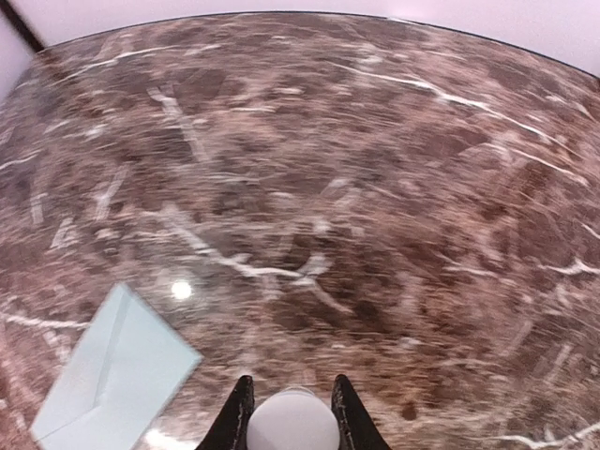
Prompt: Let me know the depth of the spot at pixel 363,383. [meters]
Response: The z-distance from the camera to the spot at pixel 363,383 is 0.220 metres.

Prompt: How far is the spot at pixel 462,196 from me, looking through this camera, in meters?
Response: The spot at pixel 462,196 sits 0.266 metres from the camera.

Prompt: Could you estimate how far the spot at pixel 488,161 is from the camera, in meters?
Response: From where the picture was taken, the spot at pixel 488,161 is about 0.276 metres away.

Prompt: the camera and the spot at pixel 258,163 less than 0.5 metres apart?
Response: Yes

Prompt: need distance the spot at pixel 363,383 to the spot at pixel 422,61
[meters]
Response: Measured in 3D, the distance from the spot at pixel 363,383 to the spot at pixel 422,61 is 0.356 metres.

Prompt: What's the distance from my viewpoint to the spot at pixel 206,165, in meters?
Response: The spot at pixel 206,165 has a depth from the camera of 0.311 metres.

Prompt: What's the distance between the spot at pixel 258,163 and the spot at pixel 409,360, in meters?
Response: The estimated distance from the spot at pixel 409,360 to the spot at pixel 258,163 is 0.220 metres.

